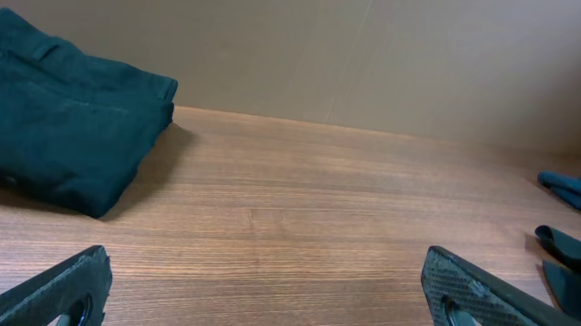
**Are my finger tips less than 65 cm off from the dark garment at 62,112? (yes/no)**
Yes

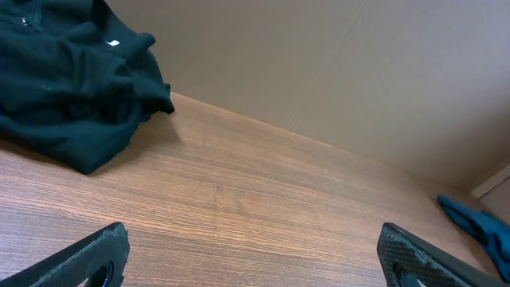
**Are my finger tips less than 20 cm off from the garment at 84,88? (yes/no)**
No

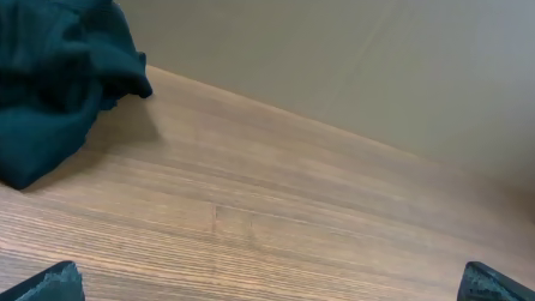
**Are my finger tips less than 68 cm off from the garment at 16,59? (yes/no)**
Yes

